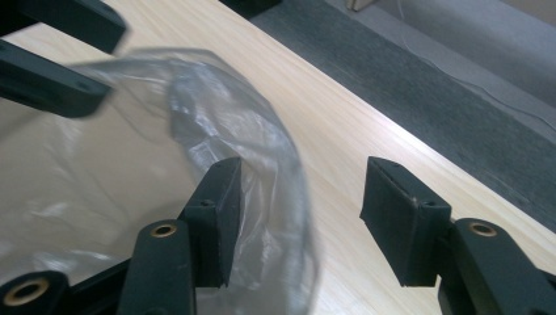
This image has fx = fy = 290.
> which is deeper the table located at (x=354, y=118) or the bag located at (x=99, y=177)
The farther one is the table.
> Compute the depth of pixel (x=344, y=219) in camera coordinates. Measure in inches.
Approximately 10.8 in.
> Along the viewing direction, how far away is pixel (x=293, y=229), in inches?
Maybe 10.4 in.
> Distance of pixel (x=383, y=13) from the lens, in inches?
About 61.0 in from the camera.
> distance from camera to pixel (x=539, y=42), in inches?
Roughly 59.3 in.
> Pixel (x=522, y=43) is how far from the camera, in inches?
The camera is 58.8 in from pixel (x=522, y=43).
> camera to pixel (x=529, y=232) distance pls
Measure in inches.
Around 11.0 in.
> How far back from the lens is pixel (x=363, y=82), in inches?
Looks like 50.0 in.
